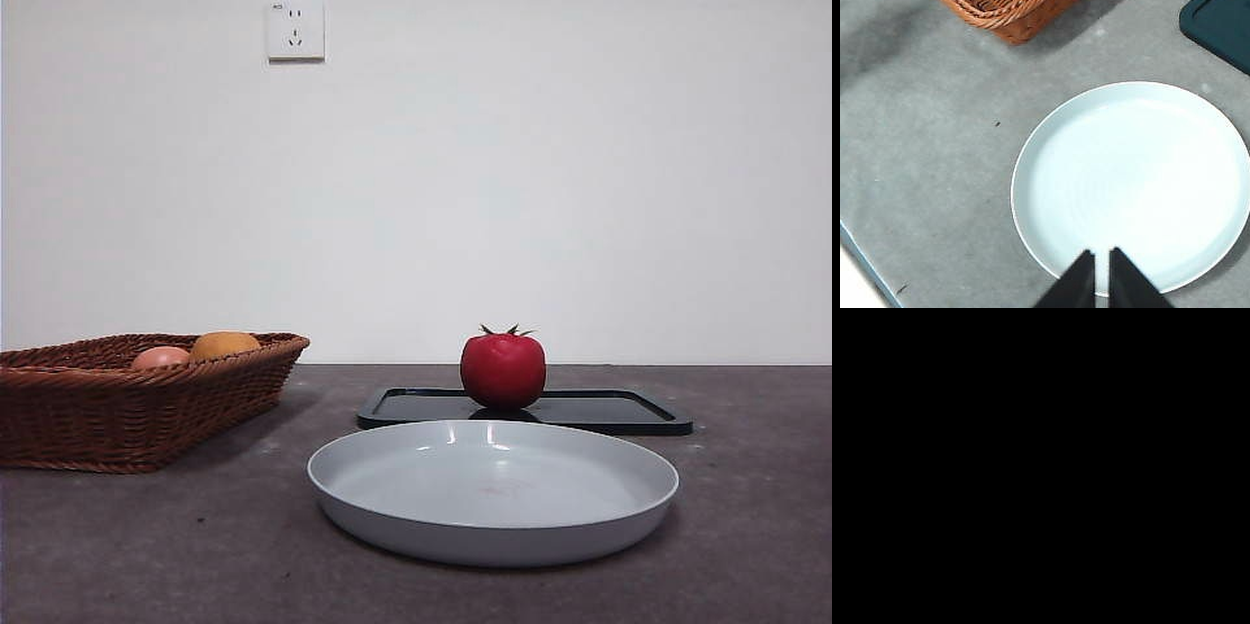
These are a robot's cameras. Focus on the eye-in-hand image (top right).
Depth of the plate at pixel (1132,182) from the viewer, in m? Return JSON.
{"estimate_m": 0.398}
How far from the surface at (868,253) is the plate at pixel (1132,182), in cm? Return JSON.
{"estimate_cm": 22.1}
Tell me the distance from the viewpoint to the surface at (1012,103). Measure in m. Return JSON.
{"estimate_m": 0.476}
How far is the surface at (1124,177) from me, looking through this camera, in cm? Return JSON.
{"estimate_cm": 40.2}
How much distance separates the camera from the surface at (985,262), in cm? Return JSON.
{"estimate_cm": 40.0}
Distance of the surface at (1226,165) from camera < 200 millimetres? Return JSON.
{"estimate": false}
